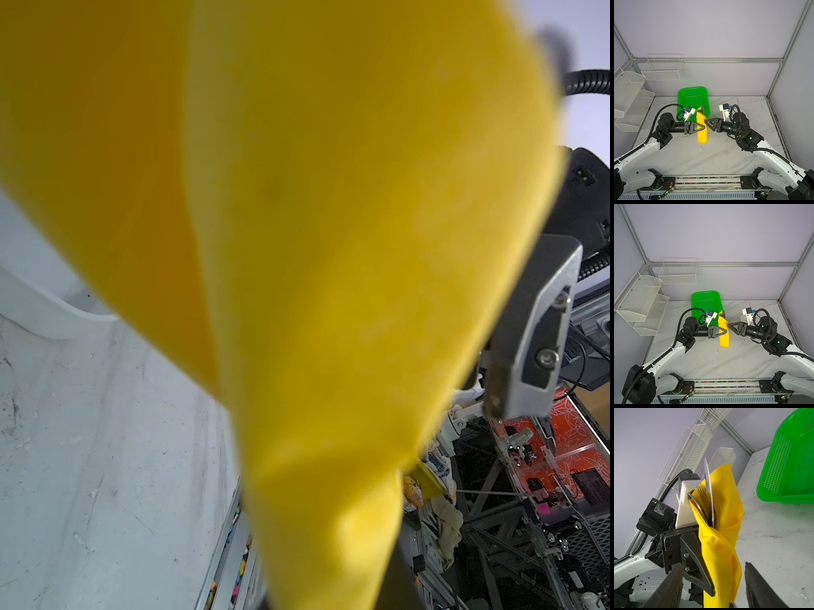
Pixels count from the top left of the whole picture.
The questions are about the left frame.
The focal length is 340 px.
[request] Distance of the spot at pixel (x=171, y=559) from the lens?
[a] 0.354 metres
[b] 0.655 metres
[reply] a
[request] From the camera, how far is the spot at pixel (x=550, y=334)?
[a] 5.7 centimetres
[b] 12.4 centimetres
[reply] b
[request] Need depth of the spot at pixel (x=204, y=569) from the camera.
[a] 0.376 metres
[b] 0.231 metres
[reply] a
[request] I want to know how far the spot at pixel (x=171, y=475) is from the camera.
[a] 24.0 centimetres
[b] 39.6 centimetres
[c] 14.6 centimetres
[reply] b
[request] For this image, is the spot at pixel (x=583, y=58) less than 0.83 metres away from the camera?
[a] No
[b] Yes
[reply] b
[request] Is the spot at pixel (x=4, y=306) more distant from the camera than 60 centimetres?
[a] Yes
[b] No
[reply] b
